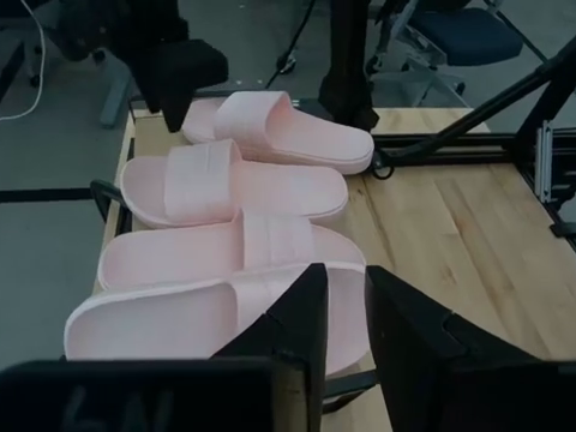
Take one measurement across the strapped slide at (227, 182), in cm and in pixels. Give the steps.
Physical span ≈ 25.0 cm
Edges: (120, 186), (343, 179)
Apparent span = √((343 − 120)² + (186 − 179)²) = 223 px
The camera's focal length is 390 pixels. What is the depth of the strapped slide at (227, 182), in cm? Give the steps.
Distance = focal length × physical span / apparent span = 390 × 25.0 / 223 = 43.7 cm
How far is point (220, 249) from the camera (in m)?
0.372
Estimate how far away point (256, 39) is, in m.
2.683
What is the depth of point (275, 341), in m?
0.064
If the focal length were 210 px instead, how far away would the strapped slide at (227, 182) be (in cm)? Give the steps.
Distance = focal length × physical span / apparent span = 210 × 25.0 / 223 = 23.5 cm
